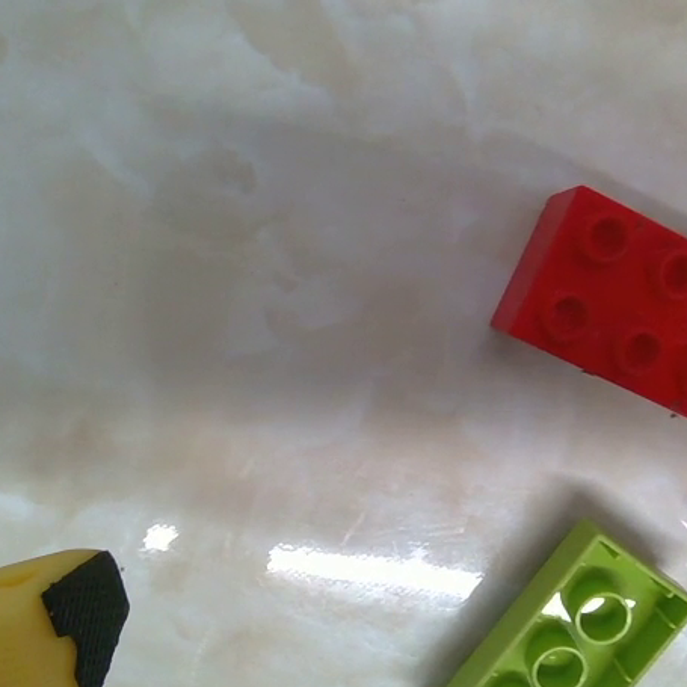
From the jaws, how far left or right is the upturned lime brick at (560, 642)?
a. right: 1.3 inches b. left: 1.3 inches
a.
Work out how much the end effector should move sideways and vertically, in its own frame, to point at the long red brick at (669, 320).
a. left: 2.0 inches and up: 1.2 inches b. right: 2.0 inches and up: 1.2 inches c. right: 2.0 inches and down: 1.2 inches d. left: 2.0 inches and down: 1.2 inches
b.
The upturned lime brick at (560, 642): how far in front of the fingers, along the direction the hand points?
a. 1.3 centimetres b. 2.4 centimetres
b.
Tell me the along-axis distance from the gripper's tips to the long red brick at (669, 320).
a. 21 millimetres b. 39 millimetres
b.
